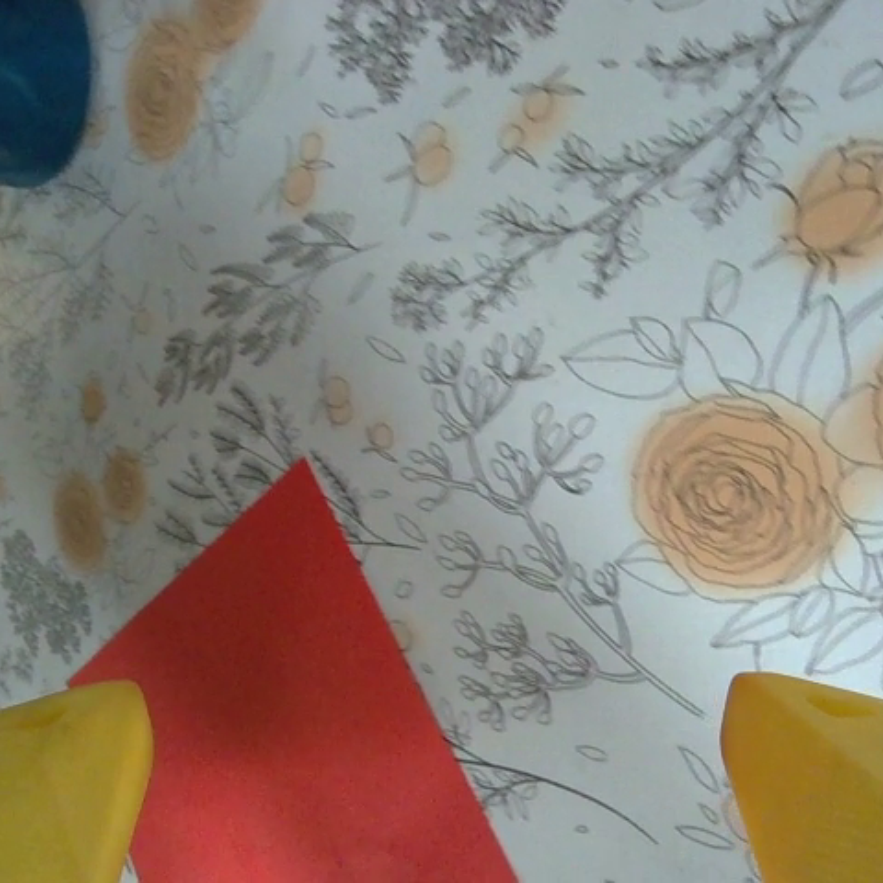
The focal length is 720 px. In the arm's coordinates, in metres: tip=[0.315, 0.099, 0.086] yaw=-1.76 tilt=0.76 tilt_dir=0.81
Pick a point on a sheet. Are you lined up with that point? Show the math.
Sheet: pixel (295, 720)
Spot straight below the gripper: (654, 590)
Gap right in the image ≈ -0.116 m
Gap up in the image ≈ -0.059 m
Image right, in the arm's axes = (cos(yaw), sin(yaw)) = (cos(-1.76), sin(-1.76)) = (-0.188, -0.982)
Image up, in the arm's axes = (-sin(yaw), cos(yaw)) = (0.982, -0.188)
Move = gap right · image right + gap up · image up = -0.116 · (-0.188, -0.982) + (-0.059) · (0.982, -0.188) = (-0.036, 0.125) m
Target = tip + move = (0.315, 0.099) + (-0.036, 0.125) = (0.279, 0.224) m
Length of the move = √((-0.036)² + 0.125²) = 0.130 m
Lined up (within 0.02 m)? 0.130 ≥ 0.02, so no
